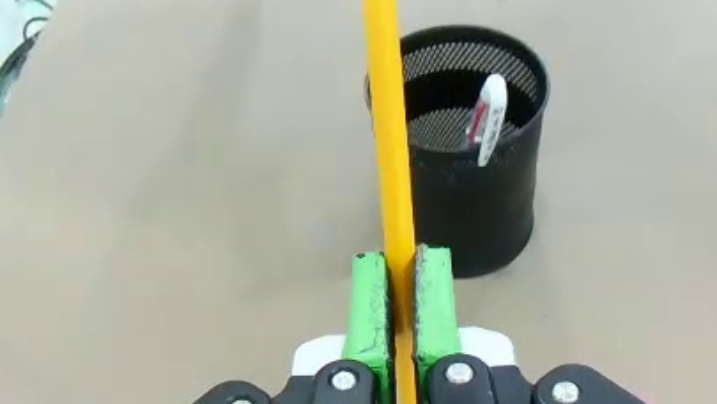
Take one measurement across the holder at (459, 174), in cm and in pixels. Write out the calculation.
Real size ≈ 12.0 cm
Edges: (472, 27), (489, 271)
Size in pixels = √((489 - 472)² + (271 - 27)²) = 245 px
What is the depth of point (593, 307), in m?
0.302
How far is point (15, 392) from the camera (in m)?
0.287
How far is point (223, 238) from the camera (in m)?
0.349
